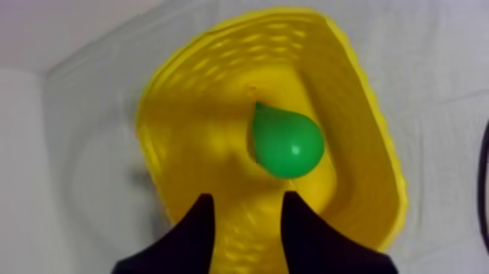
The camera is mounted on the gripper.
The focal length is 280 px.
What depth would a depth sensor at the camera report for the pear @ 286,141?
A. 247 mm
B. 113 mm
A
Please work out how wide the pear @ 286,141 is.
A. 72 mm
B. 38 mm
A
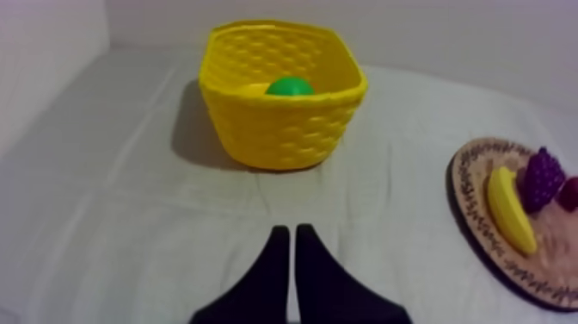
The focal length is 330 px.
What depth would a depth sensor at the camera report for the banana @ 509,211?
A. 606 mm
B. 349 mm
B
